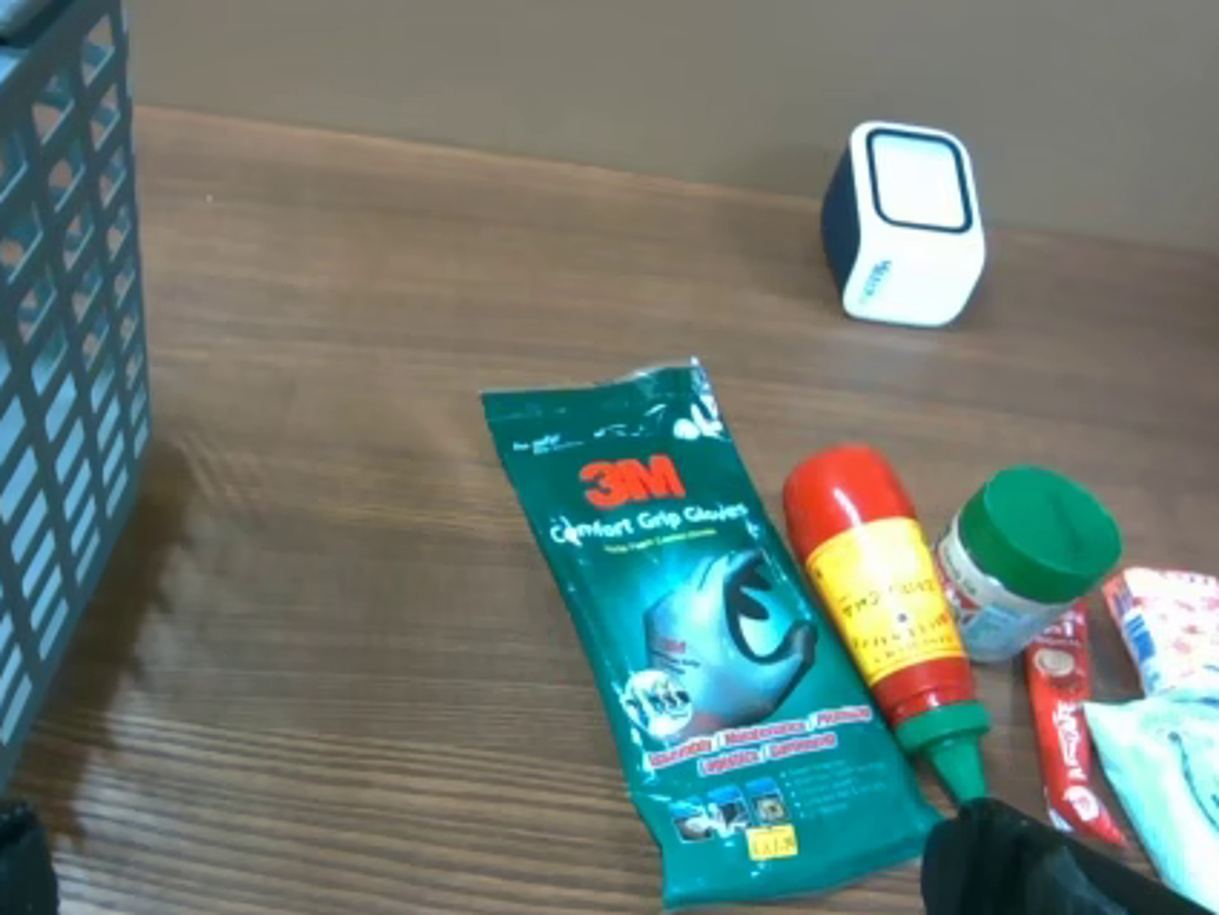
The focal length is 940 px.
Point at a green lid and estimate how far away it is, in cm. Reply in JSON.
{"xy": [1039, 534], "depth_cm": 42.4}
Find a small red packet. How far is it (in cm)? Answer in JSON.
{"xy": [1059, 649], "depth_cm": 47.8}
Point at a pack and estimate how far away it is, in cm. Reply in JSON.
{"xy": [778, 801], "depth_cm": 38.9}
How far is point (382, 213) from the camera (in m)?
0.651
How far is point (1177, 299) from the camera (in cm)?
71.9
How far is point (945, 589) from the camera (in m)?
0.453
